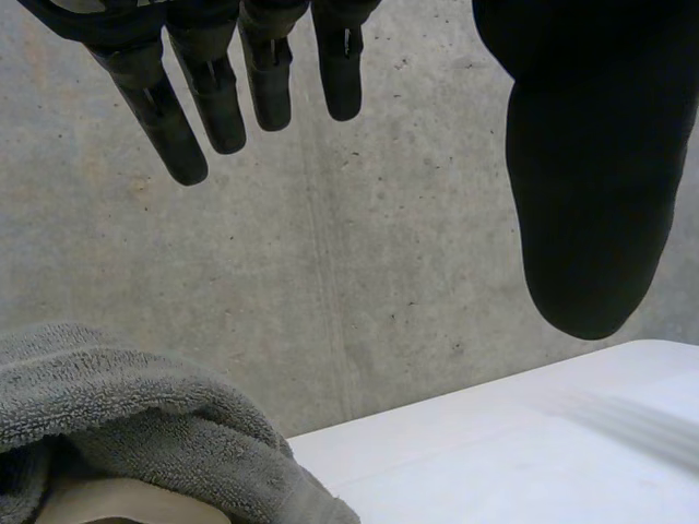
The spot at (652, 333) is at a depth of 892 millimeters.
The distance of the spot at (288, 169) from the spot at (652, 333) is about 819 millimeters.
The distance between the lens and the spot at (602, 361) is 772 millimeters.
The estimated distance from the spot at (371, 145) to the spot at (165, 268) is 371 millimeters.
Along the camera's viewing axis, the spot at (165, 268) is 608 millimeters out.
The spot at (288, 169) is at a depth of 661 millimeters.
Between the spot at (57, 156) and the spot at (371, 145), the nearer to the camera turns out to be the spot at (57, 156).
